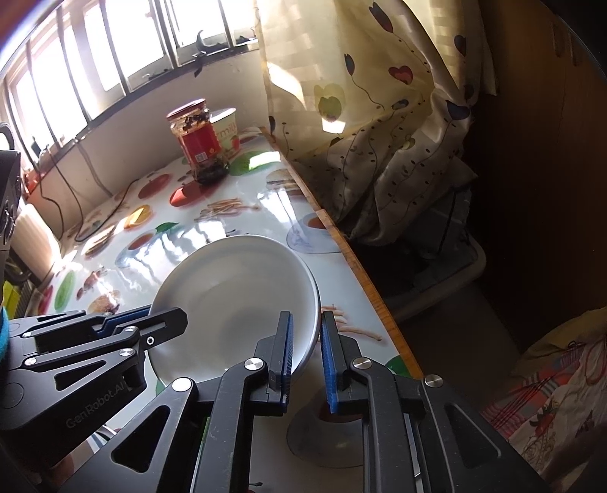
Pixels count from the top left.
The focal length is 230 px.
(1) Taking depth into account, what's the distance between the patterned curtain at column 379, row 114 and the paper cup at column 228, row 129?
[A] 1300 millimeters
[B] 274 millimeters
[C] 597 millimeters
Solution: B
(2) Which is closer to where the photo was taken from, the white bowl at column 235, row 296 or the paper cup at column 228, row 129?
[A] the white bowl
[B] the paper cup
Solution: A
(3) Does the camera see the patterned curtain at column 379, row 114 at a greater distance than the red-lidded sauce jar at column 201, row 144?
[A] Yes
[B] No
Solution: A
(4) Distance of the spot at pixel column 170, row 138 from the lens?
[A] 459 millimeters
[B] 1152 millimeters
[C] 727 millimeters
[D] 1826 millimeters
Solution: A
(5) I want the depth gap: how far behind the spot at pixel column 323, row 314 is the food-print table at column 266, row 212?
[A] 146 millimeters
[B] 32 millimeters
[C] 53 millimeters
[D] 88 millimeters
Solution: A
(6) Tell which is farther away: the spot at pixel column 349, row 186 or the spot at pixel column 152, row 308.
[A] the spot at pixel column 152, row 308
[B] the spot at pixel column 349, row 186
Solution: B
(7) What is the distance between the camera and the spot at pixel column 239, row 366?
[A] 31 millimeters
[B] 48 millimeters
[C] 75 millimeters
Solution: C
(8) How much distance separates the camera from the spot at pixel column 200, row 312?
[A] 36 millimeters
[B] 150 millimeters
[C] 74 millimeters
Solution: B
